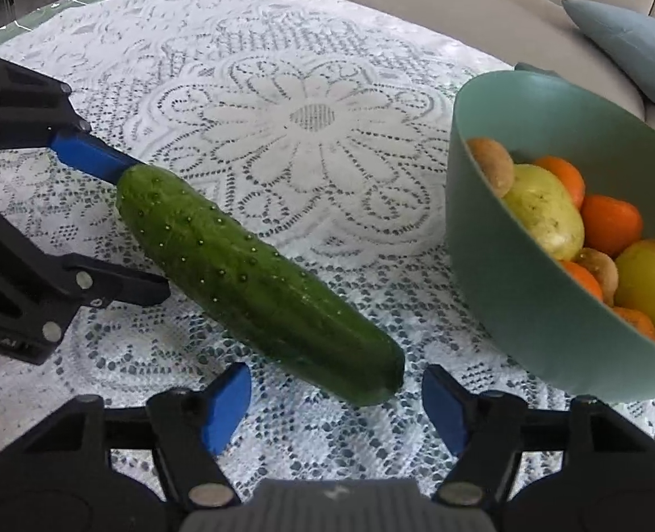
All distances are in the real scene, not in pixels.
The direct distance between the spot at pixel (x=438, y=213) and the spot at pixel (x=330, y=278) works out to 8 cm.
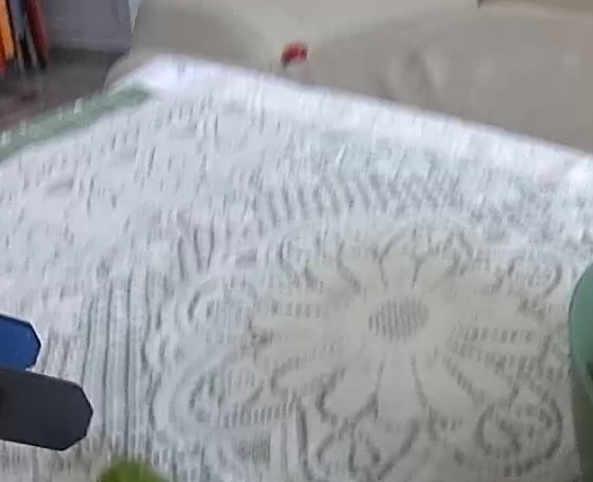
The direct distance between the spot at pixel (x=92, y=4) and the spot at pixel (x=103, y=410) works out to 252 cm.
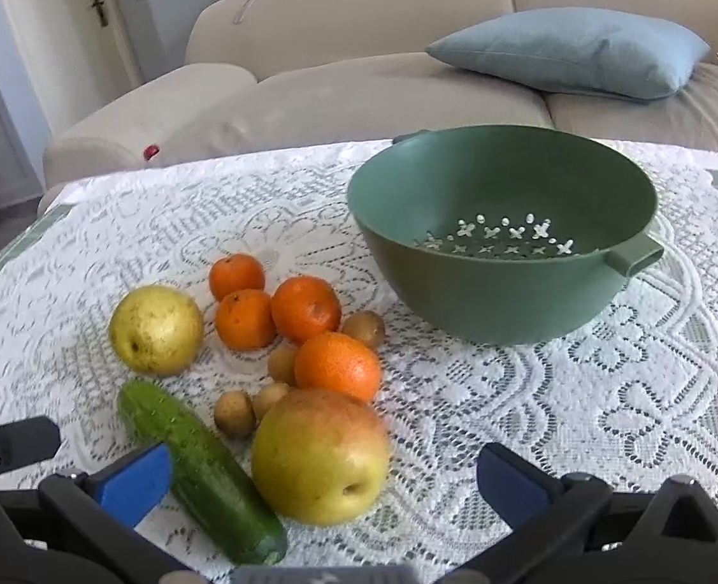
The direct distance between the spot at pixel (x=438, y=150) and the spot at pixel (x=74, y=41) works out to 285 cm.
